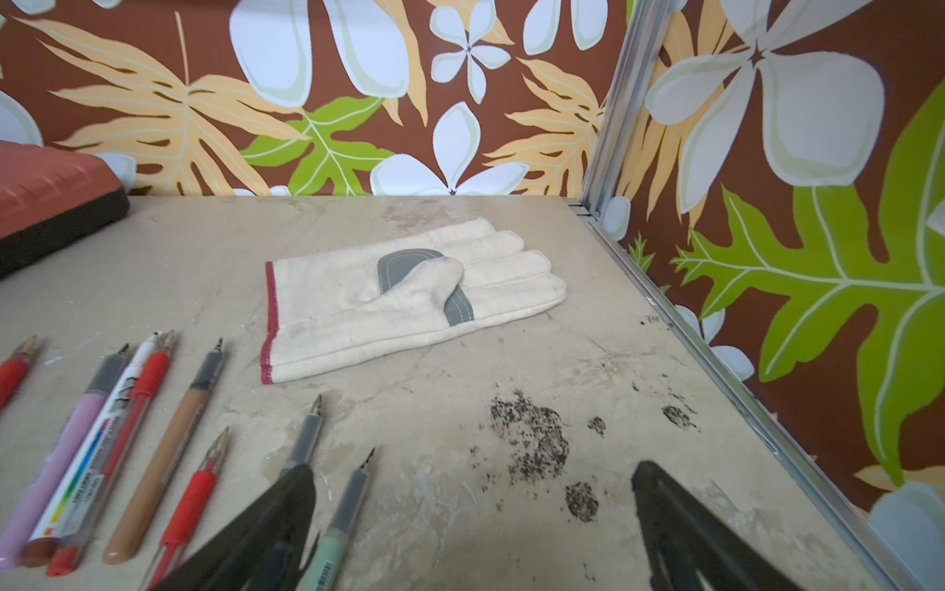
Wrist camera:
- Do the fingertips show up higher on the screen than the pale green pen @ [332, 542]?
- Yes
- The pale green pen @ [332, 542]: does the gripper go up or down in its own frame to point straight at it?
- Down
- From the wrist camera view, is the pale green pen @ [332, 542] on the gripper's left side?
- Yes
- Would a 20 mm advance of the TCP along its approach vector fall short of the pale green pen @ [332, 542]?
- Yes
